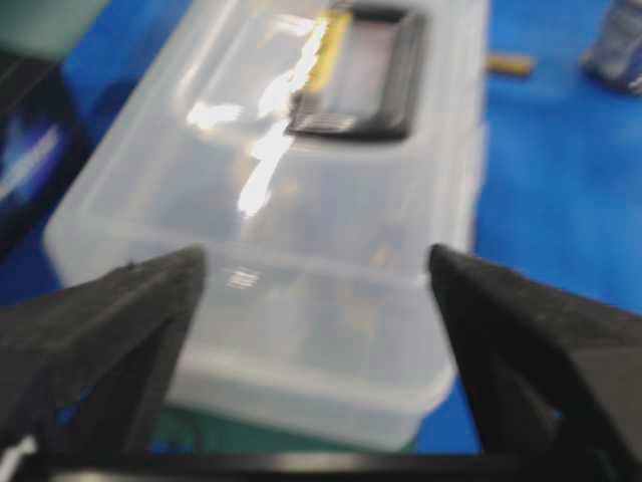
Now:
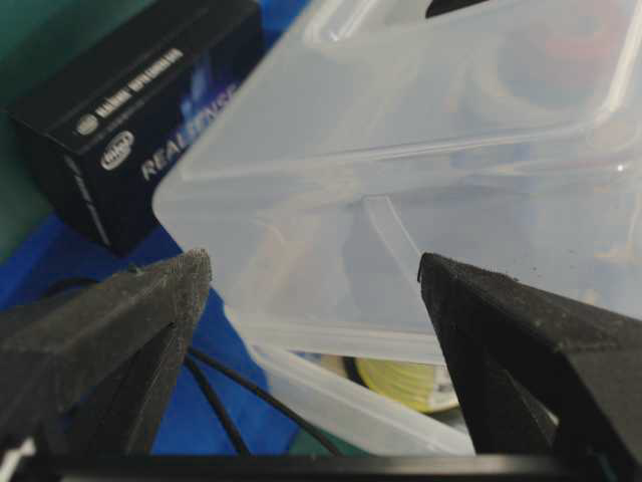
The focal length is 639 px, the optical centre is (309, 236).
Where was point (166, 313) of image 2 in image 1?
on the gripper
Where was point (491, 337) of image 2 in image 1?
on the gripper
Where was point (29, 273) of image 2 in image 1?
out of view
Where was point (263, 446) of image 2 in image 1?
hidden
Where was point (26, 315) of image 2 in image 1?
on the gripper
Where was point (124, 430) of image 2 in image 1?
on the gripper
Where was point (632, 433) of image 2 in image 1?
on the gripper
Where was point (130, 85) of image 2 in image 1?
out of view
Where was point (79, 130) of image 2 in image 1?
out of view
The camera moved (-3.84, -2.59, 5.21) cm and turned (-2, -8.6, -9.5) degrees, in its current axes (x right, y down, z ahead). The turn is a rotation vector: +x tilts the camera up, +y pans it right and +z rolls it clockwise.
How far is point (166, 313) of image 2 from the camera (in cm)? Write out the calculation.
Match in image 1: it moves with the camera, so can't triangulate
Estimated depth ≈ 13.2 cm
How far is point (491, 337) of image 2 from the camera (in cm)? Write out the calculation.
Match in image 1: it moves with the camera, so can't triangulate
Estimated depth ≈ 11.7 cm
